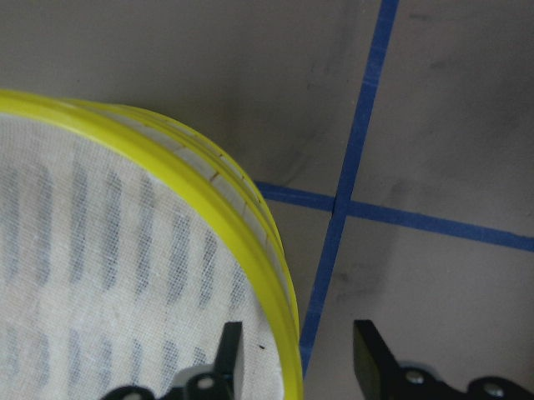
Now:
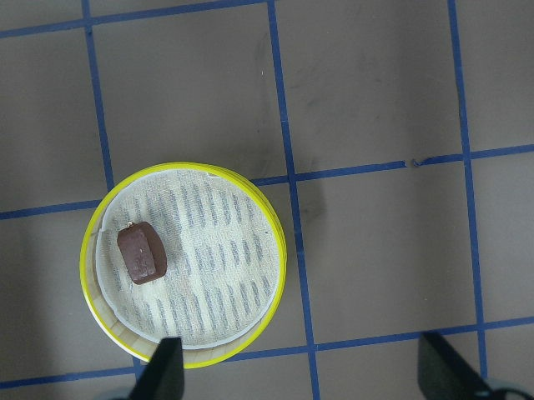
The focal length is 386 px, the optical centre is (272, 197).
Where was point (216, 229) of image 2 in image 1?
[139, 304]
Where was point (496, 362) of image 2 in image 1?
out of view
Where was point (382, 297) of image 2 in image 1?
out of view
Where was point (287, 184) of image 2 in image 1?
[327, 215]
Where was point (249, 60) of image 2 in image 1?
out of view
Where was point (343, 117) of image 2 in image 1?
[490, 118]
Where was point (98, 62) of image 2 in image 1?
out of view
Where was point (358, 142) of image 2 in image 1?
[496, 180]
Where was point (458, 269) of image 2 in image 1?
out of view
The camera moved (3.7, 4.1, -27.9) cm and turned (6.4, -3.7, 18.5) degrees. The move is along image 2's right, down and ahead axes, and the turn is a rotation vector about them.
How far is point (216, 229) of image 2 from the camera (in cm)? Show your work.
In image 1: (139, 304)
Lens distortion: small
Corrected for the turn = (139, 304) rotated by (-6.4, 3.7, -18.5) degrees = (209, 383)
Shift in y = 383 - 229 = 154 px
Pixels from centre = 383 - 197 = 186 px
Depth = (focal length * move down - pixels from centre * move ahead) / shift = (386 * 4.1 - 186 * (-27.9)) / 154 = (1582.6 - (-5189.4)) / 154 = 6772 / 154 = 44.0 cm
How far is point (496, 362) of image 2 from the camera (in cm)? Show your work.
In image 1: out of view, so can't triangulate
Depth ≈ 54.0 cm
